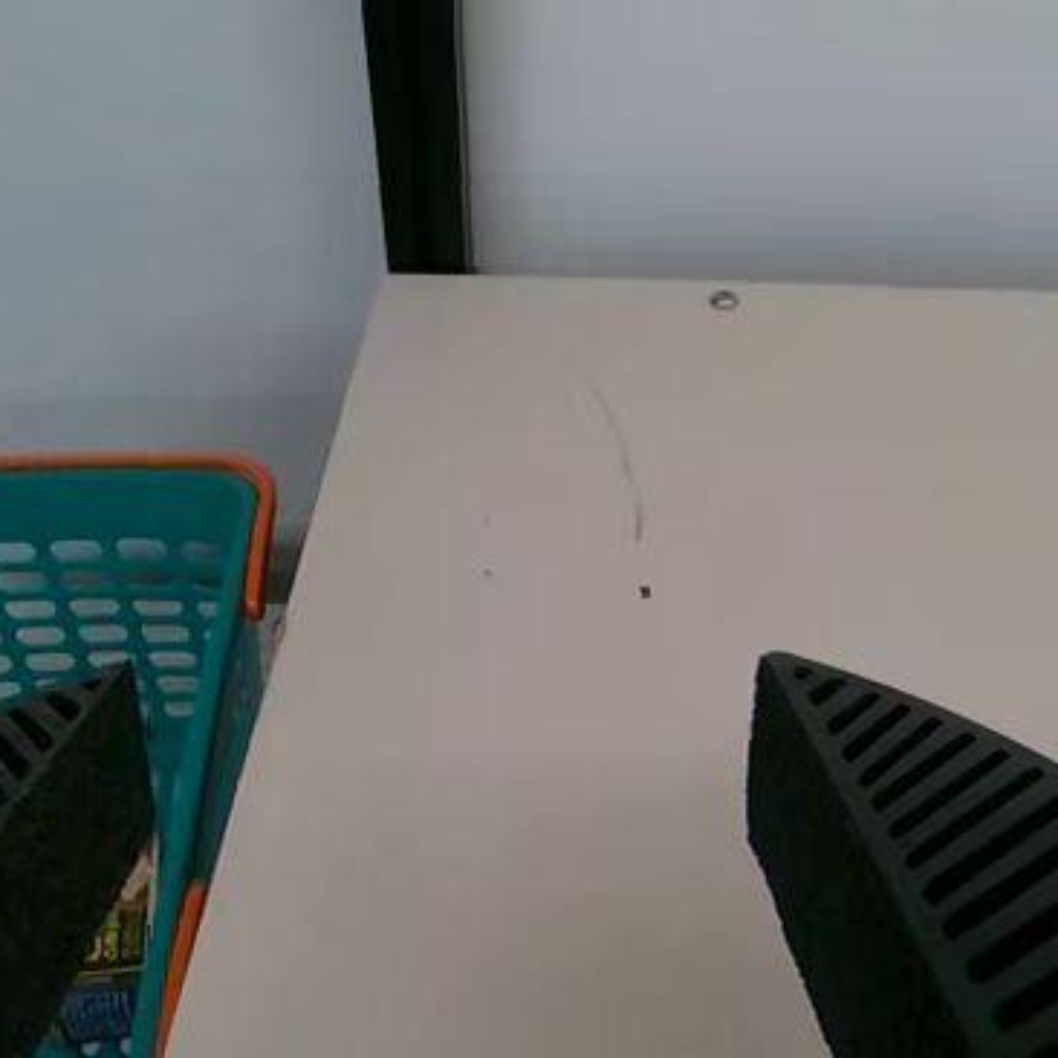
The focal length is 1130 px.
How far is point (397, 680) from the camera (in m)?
0.379
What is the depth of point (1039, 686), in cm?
37.8
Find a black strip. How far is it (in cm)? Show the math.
Pixel: (437, 224)
Opposite edges: (376, 139), (463, 134)
Size in pixels = sqrt((463 - 376)**2 + (139 - 134)**2) = 87 px
True size ~ 4.0 cm
Distance = focal length * true size / size in pixels = 1130 * 4.0 / 87 = 52.0 cm
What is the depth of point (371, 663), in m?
0.384
